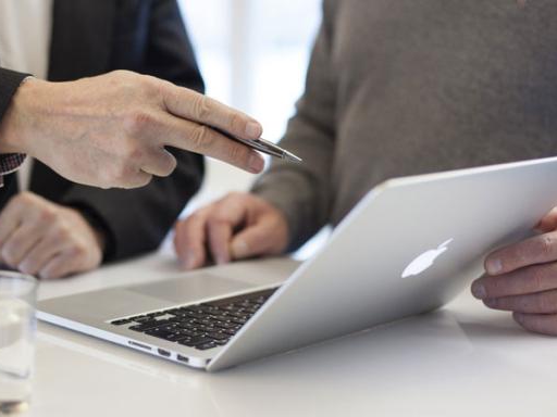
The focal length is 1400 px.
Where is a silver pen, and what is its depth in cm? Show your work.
Pixel: (262, 147)
Endpoints: (211, 127), (301, 160)
Apparent size = √((301 - 211)² + (160 - 127)²) = 96 px
Actual size ≈ 6.9 cm
Depth = focal length × actual size / apparent size = 1400 × 6.9 / 96 = 100.6 cm
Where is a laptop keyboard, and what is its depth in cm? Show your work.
Pixel: (199, 320)
Endpoints: (110, 323), (271, 294)
Apparent size = √((271 - 110)² + (323 - 294)²) = 164 px
Actual size ≈ 12.5 cm
Depth = focal length × actual size / apparent size = 1400 × 12.5 / 164 = 106.7 cm
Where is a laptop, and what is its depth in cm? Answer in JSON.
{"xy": [342, 276], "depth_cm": 94.3}
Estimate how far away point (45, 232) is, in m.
1.320
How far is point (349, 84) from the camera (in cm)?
153.5
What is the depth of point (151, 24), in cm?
156.9
